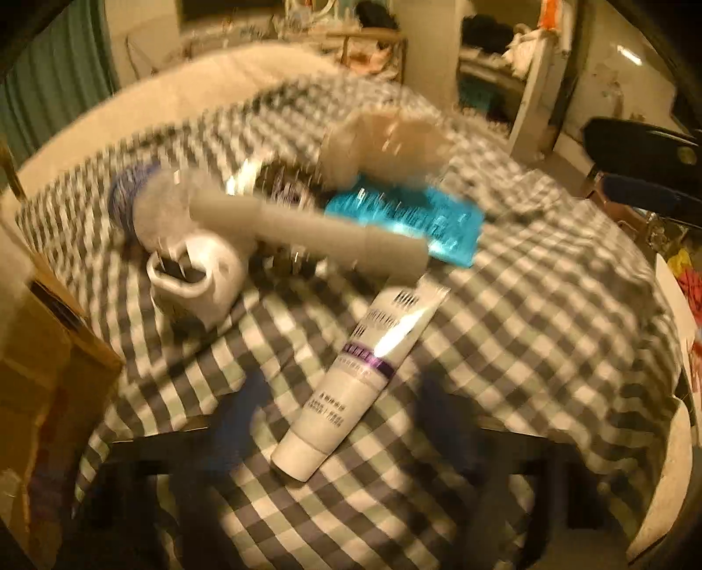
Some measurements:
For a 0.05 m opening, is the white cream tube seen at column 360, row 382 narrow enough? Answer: Yep
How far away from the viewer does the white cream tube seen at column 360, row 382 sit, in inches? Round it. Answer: 4
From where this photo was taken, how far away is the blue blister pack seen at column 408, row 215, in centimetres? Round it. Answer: 16
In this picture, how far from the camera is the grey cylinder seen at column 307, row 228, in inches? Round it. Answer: 5
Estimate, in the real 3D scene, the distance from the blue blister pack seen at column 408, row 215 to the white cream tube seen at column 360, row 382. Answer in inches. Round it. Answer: 4
